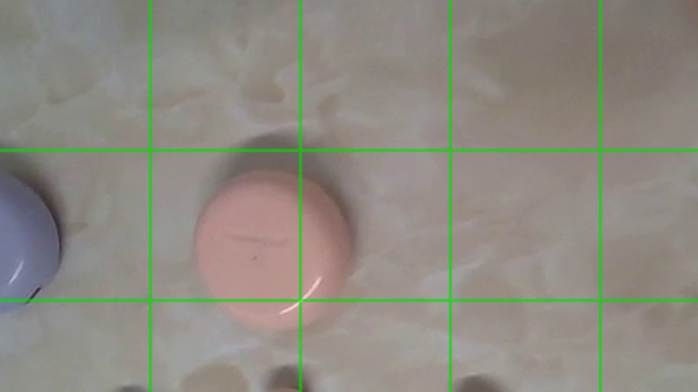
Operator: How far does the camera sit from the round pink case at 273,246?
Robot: Approximately 20.0 cm.
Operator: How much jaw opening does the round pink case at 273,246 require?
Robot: Approximately 4.8 cm.
